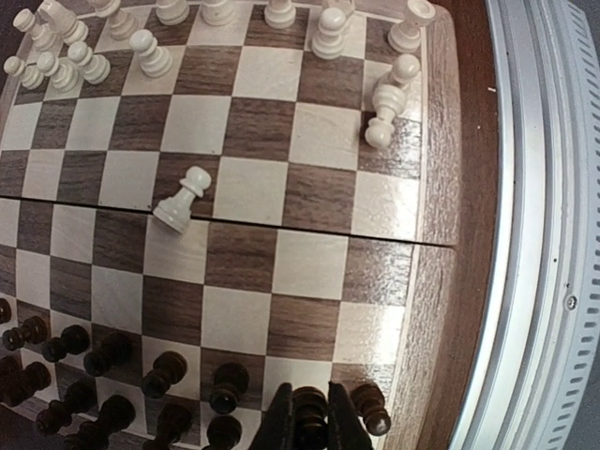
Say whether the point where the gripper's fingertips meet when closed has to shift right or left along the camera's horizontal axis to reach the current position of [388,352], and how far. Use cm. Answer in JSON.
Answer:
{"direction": "right", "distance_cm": 3.6}

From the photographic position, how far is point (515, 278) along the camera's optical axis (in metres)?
0.17

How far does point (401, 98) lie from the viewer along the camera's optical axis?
0.12 meters

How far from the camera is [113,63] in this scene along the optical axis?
133mm

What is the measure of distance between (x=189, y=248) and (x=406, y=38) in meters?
0.14

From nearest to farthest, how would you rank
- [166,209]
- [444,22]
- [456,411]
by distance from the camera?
[166,209] < [444,22] < [456,411]

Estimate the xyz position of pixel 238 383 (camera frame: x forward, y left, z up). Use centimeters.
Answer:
(12.5, 3.1, -6.5)

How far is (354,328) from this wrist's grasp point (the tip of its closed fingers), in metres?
0.05

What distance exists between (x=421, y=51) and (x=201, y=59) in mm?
114

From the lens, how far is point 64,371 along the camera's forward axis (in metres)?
0.13

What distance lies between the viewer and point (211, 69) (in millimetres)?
135

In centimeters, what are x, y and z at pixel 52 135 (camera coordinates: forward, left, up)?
(13.0, 14.3, 5.5)

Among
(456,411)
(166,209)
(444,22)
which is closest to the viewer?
(166,209)

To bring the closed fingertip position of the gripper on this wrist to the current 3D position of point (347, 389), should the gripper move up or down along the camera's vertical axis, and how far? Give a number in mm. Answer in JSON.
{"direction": "down", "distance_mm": 20}

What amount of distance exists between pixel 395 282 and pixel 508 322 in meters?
0.10

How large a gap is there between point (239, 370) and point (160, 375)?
36 millimetres

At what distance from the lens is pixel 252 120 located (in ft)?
0.45

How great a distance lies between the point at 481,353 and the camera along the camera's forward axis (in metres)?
0.17

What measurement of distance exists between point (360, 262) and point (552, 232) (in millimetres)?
144

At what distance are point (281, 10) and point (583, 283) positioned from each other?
0.26 metres

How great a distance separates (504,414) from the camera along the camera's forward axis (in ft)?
0.54

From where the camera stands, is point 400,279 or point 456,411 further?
point 456,411

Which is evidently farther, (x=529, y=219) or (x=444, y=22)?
(x=529, y=219)

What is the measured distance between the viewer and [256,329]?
0.14 meters

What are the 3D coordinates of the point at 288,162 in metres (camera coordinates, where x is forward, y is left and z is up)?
(0.136, 0.009, 0.031)

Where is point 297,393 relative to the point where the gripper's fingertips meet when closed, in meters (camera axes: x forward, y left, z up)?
(0.007, 0.005, -0.002)
